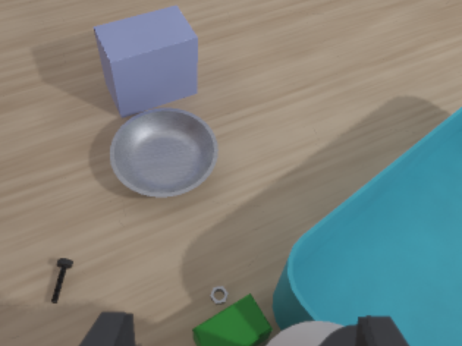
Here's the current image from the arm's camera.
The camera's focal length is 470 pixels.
Distance and direction, both horizontal and vertical, from the gripper's aim to the block at (148, 59)? Tell me briefly. It needs 2.7 inches left and 0.8 inches up.
Determine whether the bowl at (163, 153) is positioned to the right of the gripper in the frame. Write 1 for yes and 0 for no. 0
quick check: the nut at (219, 289) left or right of the tool tip
Tell me briefly. Left, no doubt.
The gripper tips — how far from the block at (231, 333)? Tell me briefly. Roughly 6.4 inches.
What lateral correction lines the TCP up with the bolt at (60, 277)? Tell me briefly. From here, 4.4 inches left.
